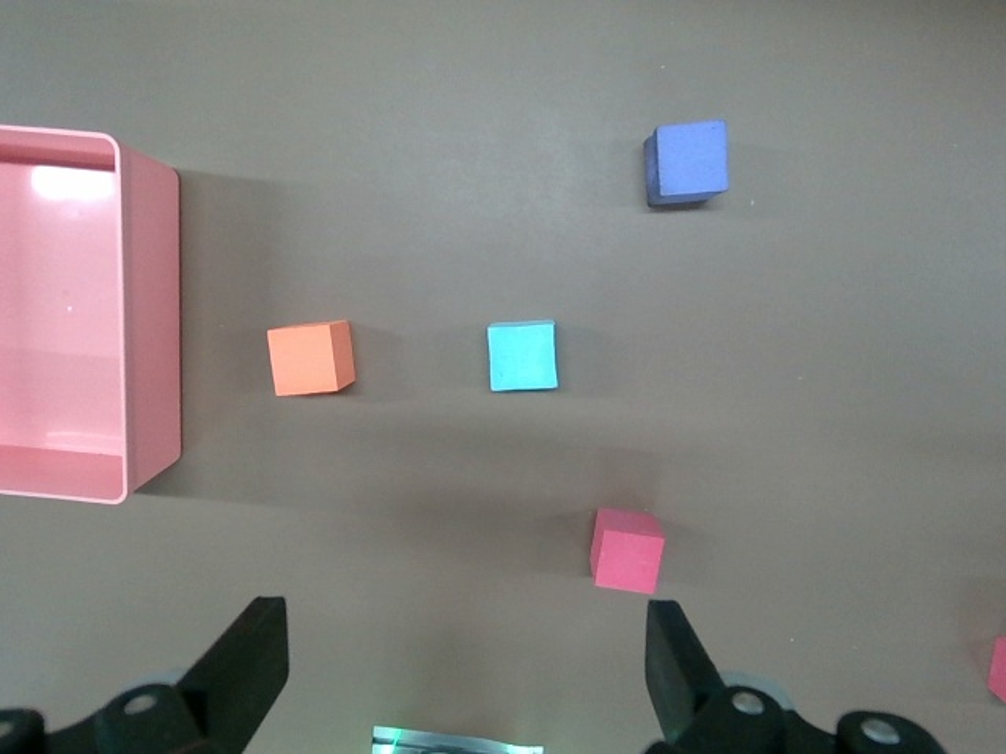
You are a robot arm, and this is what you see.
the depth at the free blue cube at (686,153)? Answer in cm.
Estimated at 51.9 cm.
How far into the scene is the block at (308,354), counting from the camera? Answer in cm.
Roughly 56.2 cm.
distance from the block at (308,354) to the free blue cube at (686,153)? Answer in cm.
Looks like 37.9 cm.
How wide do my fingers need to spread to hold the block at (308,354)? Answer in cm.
7.2 cm
